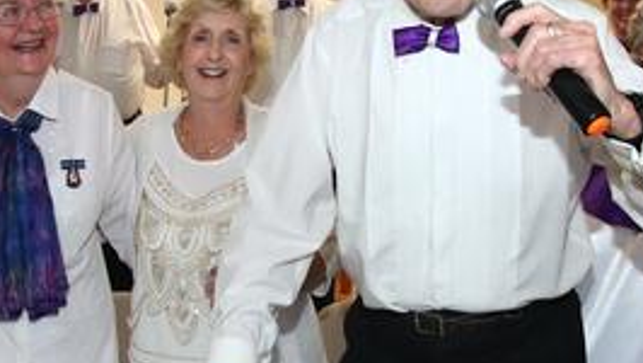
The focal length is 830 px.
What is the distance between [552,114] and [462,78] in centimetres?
18

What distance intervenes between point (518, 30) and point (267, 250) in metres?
0.60

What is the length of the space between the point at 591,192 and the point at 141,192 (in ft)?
3.70

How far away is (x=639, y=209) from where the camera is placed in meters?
1.34

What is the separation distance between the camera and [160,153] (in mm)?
2081

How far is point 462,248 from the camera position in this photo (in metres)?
1.42

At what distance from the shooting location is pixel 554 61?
108cm

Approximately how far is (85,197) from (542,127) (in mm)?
1054

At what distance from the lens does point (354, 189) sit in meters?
1.48

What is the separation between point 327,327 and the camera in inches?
108

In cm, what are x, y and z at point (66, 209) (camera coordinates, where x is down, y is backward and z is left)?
(6, -192, 56)

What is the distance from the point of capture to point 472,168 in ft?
4.64

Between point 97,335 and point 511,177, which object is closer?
point 511,177

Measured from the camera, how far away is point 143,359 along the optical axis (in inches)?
78.0

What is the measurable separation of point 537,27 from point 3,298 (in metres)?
1.30

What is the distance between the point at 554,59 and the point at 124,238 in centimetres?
133

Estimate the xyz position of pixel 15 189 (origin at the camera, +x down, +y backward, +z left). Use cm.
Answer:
(2, -186, 65)

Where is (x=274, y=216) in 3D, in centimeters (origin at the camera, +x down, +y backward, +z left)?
(6, -149, 8)

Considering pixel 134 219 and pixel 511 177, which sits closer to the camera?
pixel 511 177

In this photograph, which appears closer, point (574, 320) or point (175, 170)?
point (574, 320)

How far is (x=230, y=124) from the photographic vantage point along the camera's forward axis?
83.2 inches
